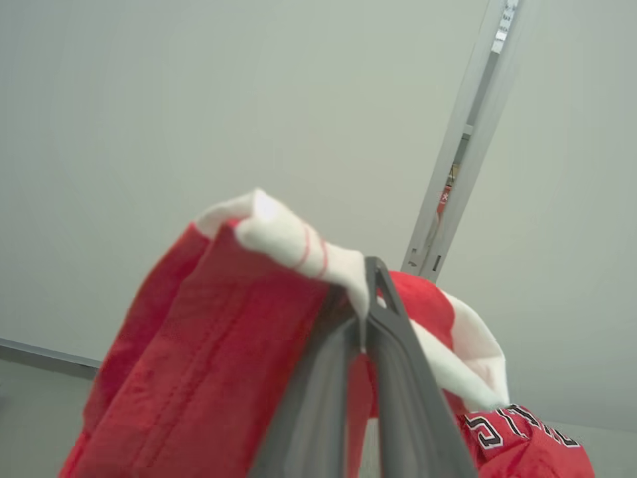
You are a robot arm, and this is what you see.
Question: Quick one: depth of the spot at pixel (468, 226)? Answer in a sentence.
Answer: The z-distance from the camera to the spot at pixel (468, 226) is 0.64 meters.

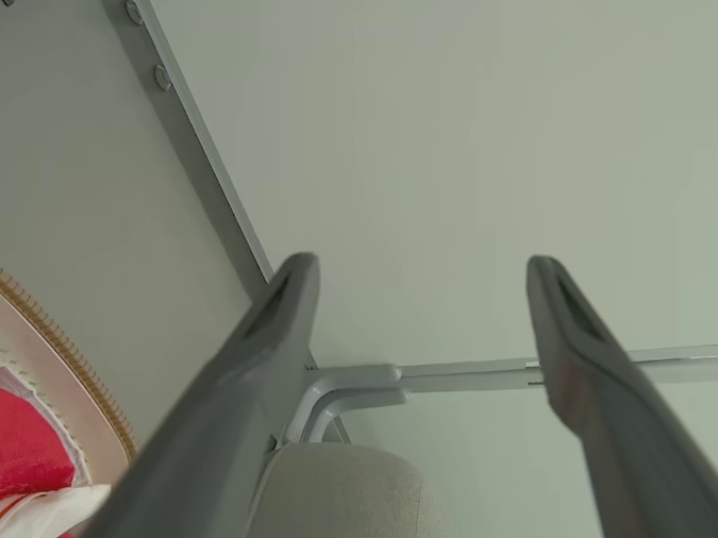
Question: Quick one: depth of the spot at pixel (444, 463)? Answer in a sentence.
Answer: The z-distance from the camera to the spot at pixel (444, 463) is 1.12 meters.

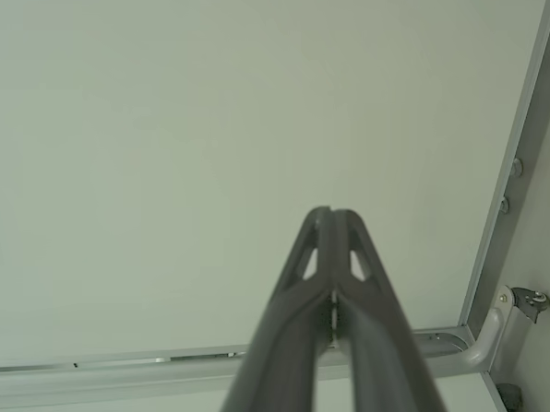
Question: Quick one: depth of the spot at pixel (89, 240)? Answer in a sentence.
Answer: The z-distance from the camera to the spot at pixel (89, 240) is 0.84 meters.

